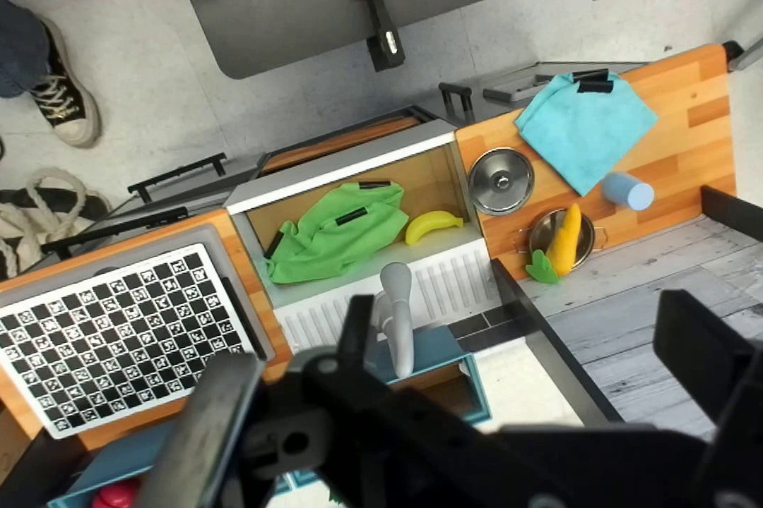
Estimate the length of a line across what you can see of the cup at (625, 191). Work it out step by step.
Real size ≈ 7.7 cm
Edge pixels: (601, 181), (652, 202)
Apparent size = √((652 − 601)² + (202 − 181)²) = 55 px
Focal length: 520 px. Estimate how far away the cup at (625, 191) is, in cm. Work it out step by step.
Distance from the camera = focal length × real size ÷ apparent size = 520 × 7.7 ÷ 55 = 72.8 cm
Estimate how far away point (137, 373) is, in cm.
70.5
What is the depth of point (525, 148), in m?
0.703
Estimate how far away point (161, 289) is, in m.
0.671
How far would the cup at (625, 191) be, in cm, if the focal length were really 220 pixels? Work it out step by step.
Distance from the camera = focal length × real size ÷ apparent size = 220 × 7.7 ÷ 55 = 30.8 cm
